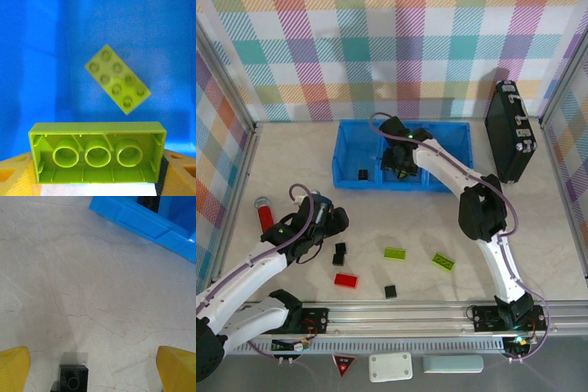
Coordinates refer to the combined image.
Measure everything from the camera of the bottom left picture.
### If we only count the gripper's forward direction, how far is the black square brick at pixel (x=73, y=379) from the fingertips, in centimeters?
approximately 5.2 cm

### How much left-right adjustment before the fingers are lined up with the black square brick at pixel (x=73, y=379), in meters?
0.021 m left

